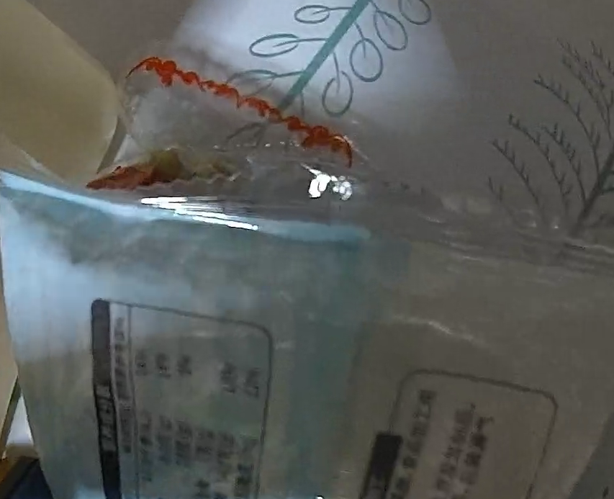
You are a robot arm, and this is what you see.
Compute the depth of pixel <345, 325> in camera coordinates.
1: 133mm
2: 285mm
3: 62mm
3

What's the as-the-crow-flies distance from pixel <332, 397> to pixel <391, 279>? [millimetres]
19mm

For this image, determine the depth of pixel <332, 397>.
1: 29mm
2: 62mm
2

